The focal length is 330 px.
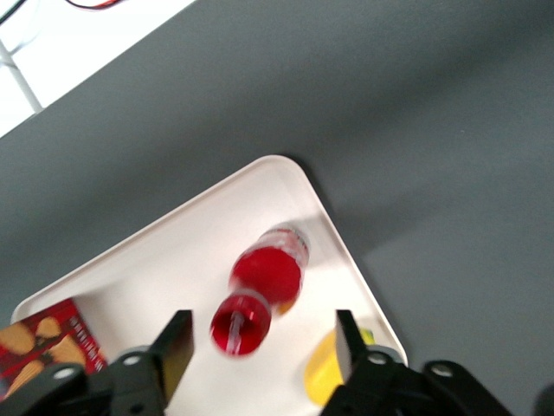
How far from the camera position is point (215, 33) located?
0.317 metres

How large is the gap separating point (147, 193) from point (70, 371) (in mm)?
256

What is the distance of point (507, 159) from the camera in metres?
0.303

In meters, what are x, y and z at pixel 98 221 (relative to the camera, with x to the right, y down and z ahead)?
(-0.191, 0.014, 0.347)

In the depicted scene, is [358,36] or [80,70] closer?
[358,36]

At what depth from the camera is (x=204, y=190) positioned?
1.093 feet

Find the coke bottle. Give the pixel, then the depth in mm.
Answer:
[264, 277], 204 mm

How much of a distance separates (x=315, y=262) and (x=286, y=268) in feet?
0.389

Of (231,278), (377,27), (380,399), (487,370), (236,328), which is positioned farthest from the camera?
(487,370)

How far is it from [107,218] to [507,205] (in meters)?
0.394

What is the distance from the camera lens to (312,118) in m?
0.316

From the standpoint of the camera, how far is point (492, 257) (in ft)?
1.029

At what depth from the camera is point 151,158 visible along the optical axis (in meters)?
0.335

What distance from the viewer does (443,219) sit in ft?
1.031

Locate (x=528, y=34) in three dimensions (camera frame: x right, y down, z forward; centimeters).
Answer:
(21.8, -15.3, 29.1)

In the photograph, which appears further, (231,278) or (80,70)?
(80,70)

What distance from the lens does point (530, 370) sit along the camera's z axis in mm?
321

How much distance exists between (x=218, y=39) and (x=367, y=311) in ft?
0.986
